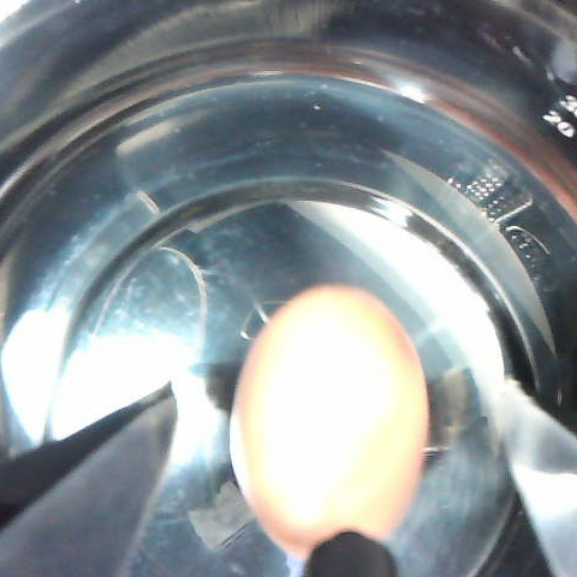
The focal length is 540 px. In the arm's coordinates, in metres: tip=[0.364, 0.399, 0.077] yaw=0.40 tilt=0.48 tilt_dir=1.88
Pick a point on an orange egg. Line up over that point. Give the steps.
Orange egg: at (332, 415)
Spot straight below the gripper: (340, 391)
Gap right in the picture ≈ -0.004 m
Gap up in the picture ≈ -0.002 m
Picture right, in the arm's axes = (cos(yaw), sin(yaw)) = (cos(0.40), sin(0.40)) = (0.921, 0.389)
Picture up, in the arm's axes = (-sin(yaw), cos(yaw)) = (-0.389, 0.921)
Move = gap right × picture right + gap up × picture up = -0.004 × (0.921, 0.389) + (-0.002) × (-0.389, 0.921) = (-0.003, -0.003) m
New position = tip + move = (0.364, 0.399) + (-0.003, -0.003) = (0.361, 0.396) m
Distance to move = √((-0.003)² + (-0.003)²) = 0.004 m
Lined up already (within 0.02 m)? 0.004 < 0.02, so yes
